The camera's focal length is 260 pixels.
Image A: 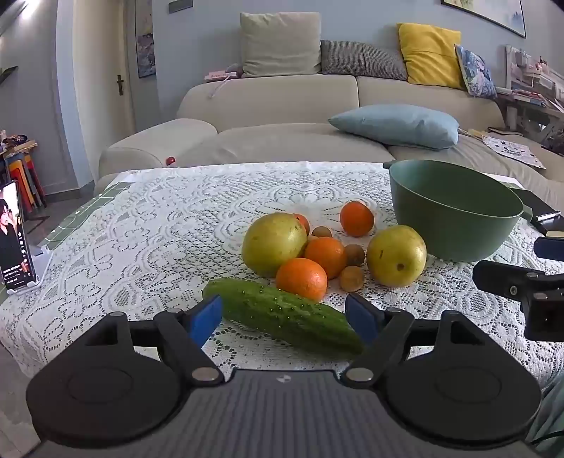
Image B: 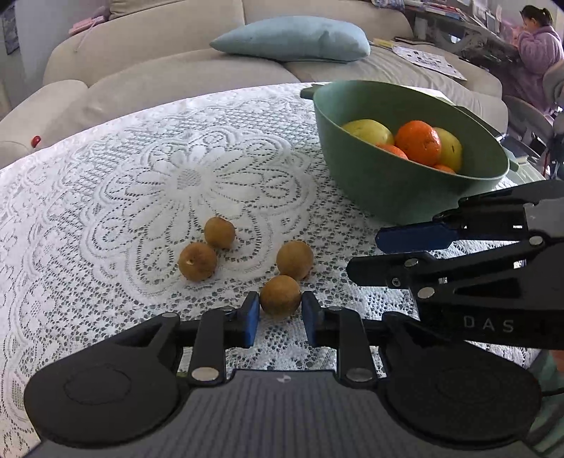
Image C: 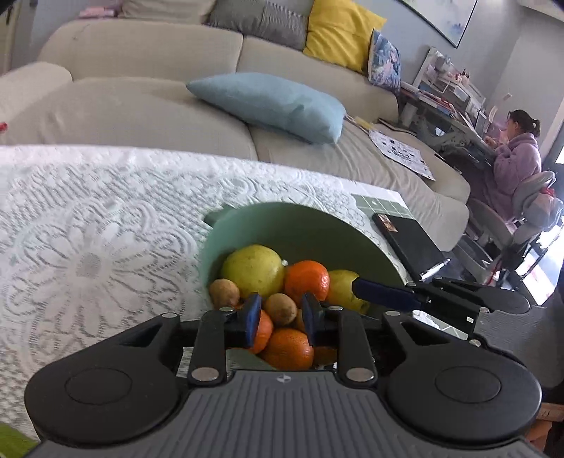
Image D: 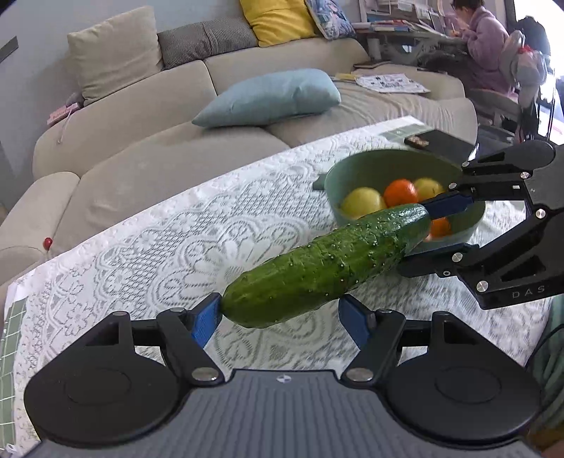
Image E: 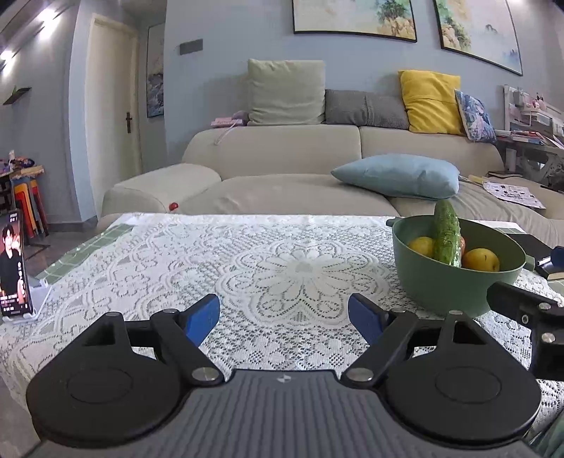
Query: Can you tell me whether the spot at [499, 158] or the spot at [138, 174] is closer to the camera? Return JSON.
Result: {"answer": "spot at [499, 158]"}
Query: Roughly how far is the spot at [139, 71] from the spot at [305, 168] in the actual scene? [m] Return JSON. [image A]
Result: {"answer_m": 2.750}
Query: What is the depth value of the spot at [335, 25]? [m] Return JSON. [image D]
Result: {"answer_m": 1.109}
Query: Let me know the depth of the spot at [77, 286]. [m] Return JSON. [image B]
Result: {"answer_m": 0.171}
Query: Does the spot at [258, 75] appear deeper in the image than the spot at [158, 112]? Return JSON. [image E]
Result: {"answer": false}
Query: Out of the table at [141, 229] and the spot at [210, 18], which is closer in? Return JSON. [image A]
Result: {"answer": "table at [141, 229]"}
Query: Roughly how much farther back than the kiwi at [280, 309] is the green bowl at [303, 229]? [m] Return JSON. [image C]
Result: {"answer_m": 0.086}
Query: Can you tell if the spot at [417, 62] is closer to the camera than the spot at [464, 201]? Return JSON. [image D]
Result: {"answer": false}
